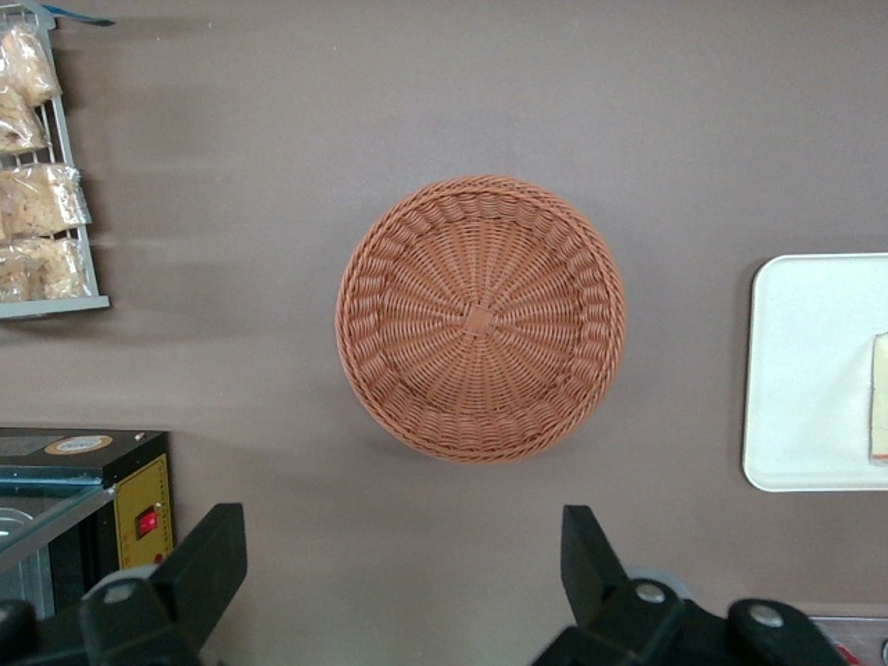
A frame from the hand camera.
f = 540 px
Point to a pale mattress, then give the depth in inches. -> not in the image
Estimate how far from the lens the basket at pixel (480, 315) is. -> around 23.0 inches
